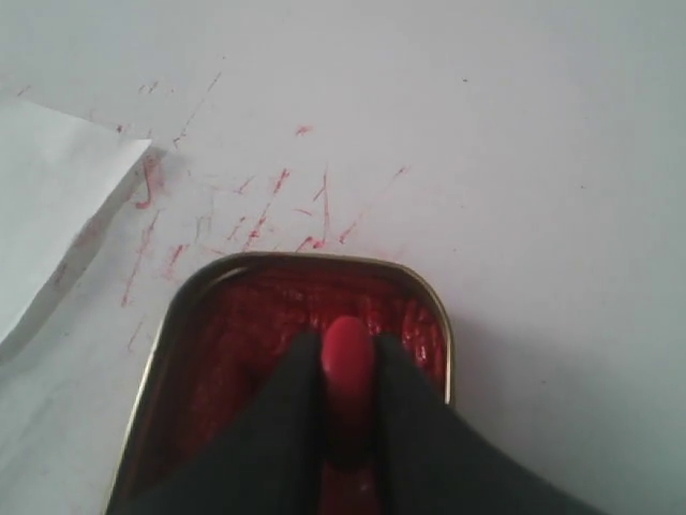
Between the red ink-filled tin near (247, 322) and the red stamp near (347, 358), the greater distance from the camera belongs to the red ink-filled tin.
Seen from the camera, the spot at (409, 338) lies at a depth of 0.150 m.
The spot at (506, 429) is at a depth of 0.149 m.
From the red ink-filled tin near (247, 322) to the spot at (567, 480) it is 0.097 m.
